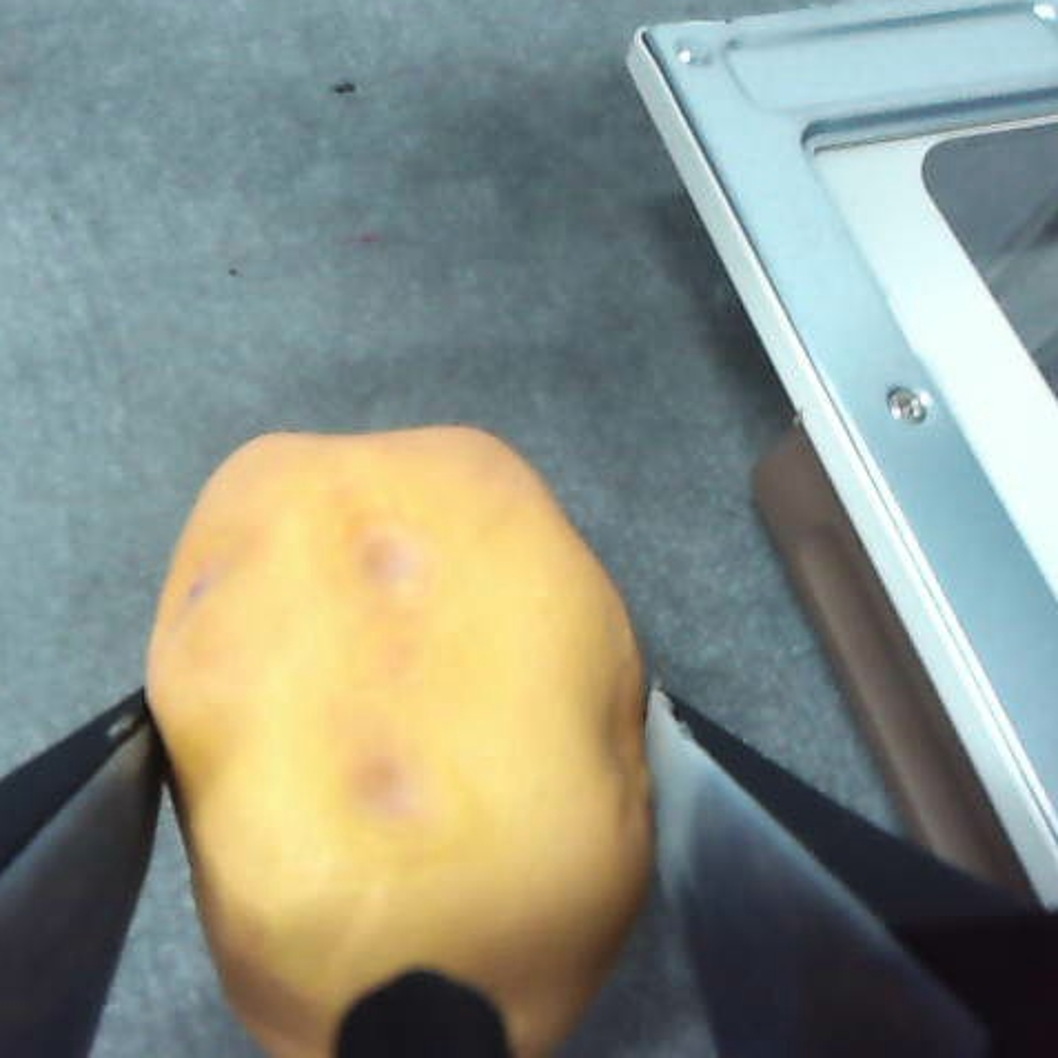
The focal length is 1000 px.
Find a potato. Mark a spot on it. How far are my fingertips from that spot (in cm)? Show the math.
Where the fingertips would meet: pixel (405, 715), depth: about 13.4 cm
Potato: pixel (395, 679), depth: about 10.5 cm
Forward = object depth - fingertip depth = 10.5 - 13.4 = -2.9 cm
Right of the fingertips: about -0.1 cm
Down from the fingertips: about -0.9 cm
Total distance = sqrt(forward^2 + right^2 + down^2) = sqrt((-2.9)^2 + (-0.1)^2 + (-0.9)^2) = 3.0 cm
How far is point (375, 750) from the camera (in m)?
0.101
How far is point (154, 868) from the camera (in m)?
0.153
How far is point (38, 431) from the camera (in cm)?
18.4
